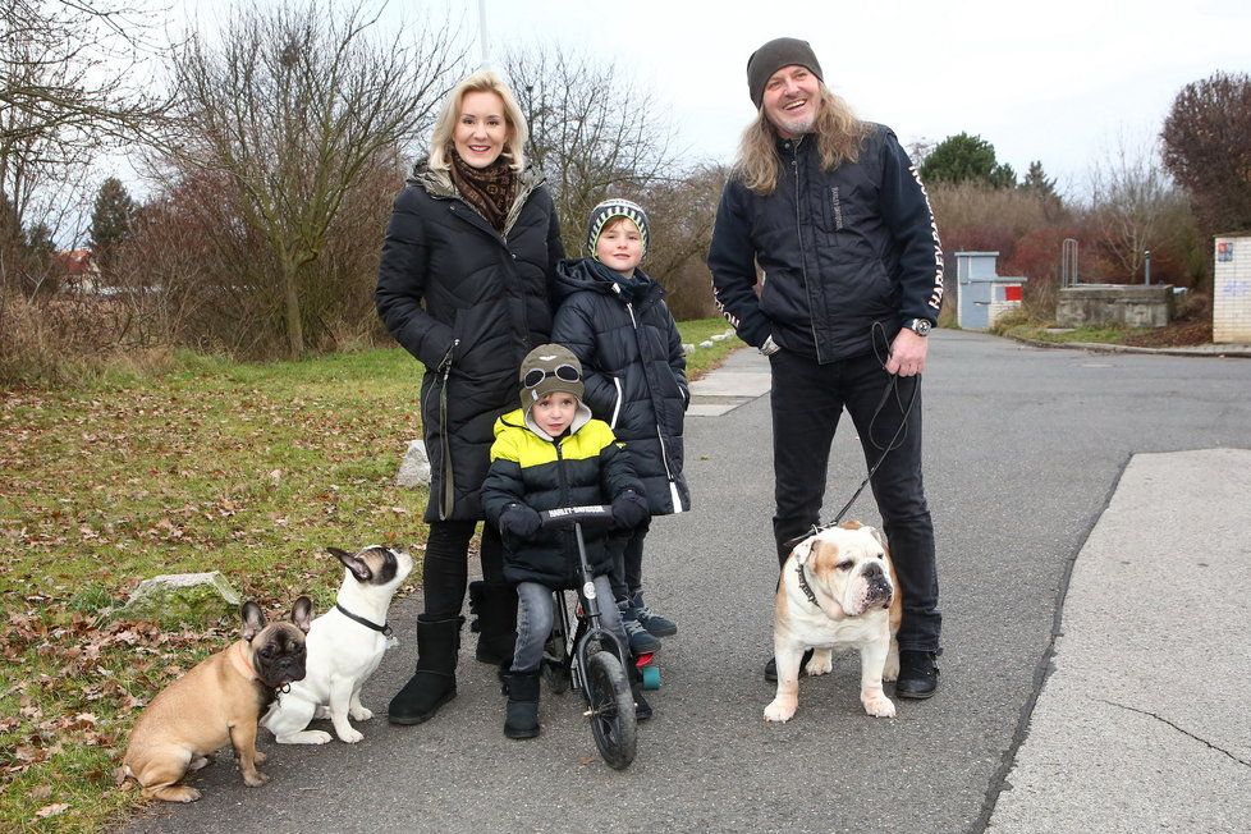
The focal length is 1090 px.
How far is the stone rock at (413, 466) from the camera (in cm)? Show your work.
Edges: (413, 440), (413, 487)
Physical size ~ 38.8 cm
Size in the image = 487 - 440 = 47 px
Distance from the camera = focal length * physical size / size in the image = 1090 * 38.8 / 47 = 899.8 cm
